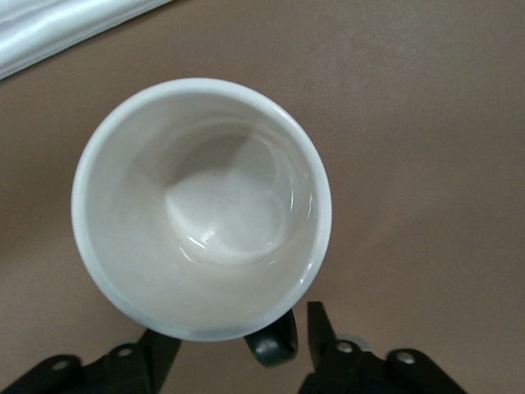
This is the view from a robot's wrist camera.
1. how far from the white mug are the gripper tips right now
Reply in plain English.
The white mug is 66 millimetres away.
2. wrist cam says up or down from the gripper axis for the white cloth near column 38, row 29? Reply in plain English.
In the picture, up.
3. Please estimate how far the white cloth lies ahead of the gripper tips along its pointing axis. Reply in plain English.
It's 40 millimetres.
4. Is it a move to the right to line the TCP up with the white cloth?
No
